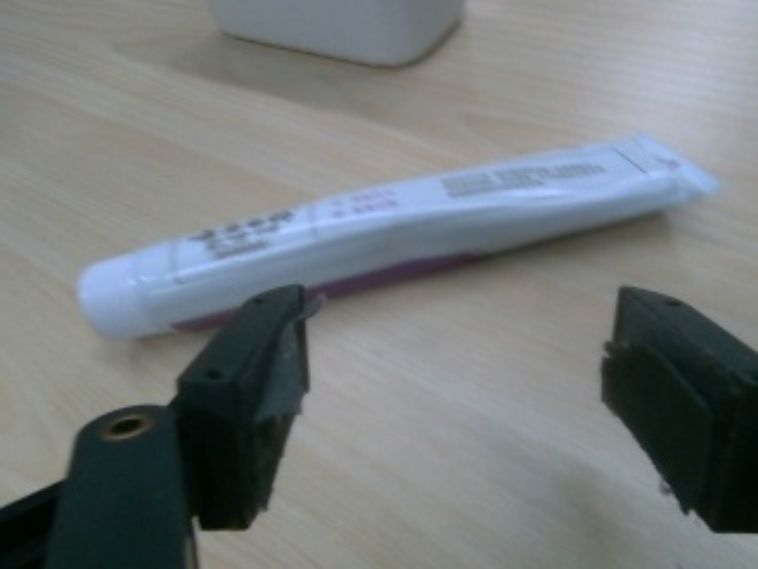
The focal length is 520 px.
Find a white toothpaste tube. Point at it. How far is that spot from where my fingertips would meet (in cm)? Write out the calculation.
Where the fingertips would meet: pixel (451, 324), depth ≈ 11.2 cm
White toothpaste tube: pixel (384, 233), depth ≈ 15.7 cm
Forward = object depth - fingertip depth = 15.7 - 11.2 = 4.5 cm
Right of the fingertips ≈ -1.7 cm
Down from the fingertips ≈ -2.4 cm
Total distance = √(forward² + right² + down²) = √(4.5² + (-1.7)² + (-2.4)²) = 5.4 cm
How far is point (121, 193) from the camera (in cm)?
23.0
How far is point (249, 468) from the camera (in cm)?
6.9
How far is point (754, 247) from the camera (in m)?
0.163
